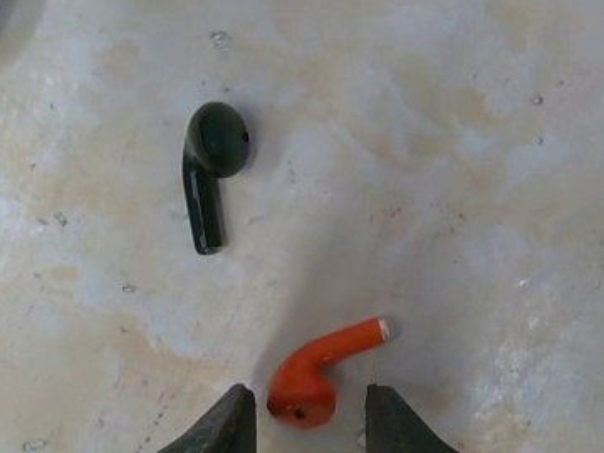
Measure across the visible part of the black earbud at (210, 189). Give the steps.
Physical size ≈ 3.3 cm
Edges: (201, 254), (223, 104)
Size in pixels = √((223 - 201)² + (254 - 104)²) = 152 px
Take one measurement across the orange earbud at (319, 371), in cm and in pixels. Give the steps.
Physical size ≈ 2.7 cm
Edges: (284, 421), (352, 326)
Size in pixels = √((352 - 284)² + (421 - 326)²) = 117 px
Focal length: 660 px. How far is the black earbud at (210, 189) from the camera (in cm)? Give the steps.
Distance = focal length · physical size / size in pixels = 660 · 3.3 / 152 = 14.3 cm
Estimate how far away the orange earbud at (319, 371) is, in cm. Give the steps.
Distance = focal length · physical size / size in pixels = 660 · 2.7 / 117 = 15.2 cm
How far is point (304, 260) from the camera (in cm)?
14.9
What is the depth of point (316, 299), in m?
0.15
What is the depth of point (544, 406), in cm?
15.0
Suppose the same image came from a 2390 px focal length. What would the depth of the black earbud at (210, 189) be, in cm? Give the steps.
Distance = focal length · physical size / size in pixels = 2390 · 3.3 / 152 = 51.9 cm
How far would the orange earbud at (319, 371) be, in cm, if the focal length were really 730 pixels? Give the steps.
Distance = focal length · physical size / size in pixels = 730 · 2.7 / 117 = 16.8 cm
